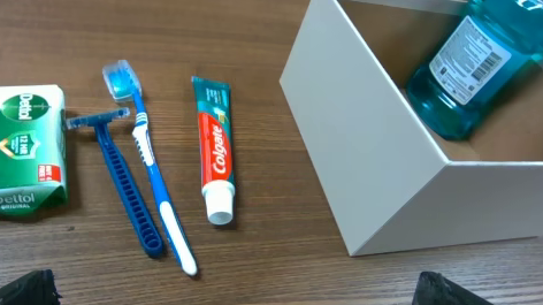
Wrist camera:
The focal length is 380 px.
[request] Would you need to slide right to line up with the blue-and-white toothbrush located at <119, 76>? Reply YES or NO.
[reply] NO
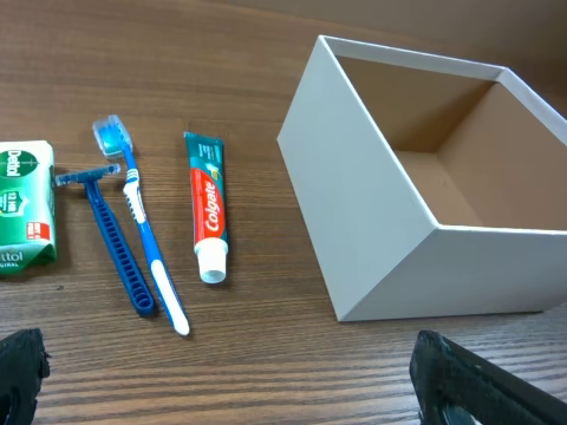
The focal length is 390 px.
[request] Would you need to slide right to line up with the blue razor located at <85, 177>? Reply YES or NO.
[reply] NO
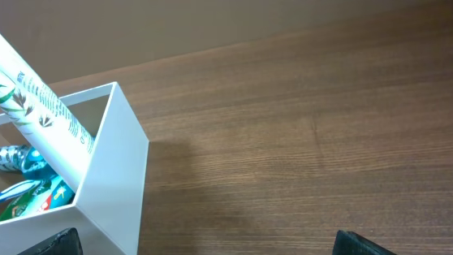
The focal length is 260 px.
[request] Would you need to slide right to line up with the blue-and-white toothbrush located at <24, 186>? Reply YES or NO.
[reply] NO
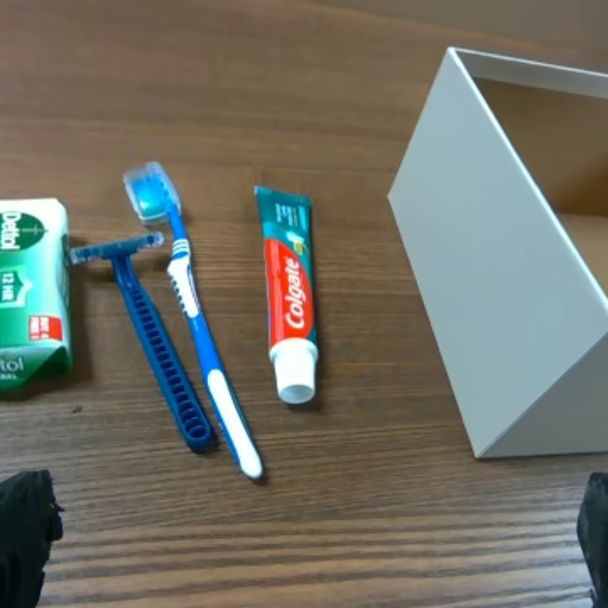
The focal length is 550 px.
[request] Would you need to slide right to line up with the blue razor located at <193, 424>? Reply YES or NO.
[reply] NO
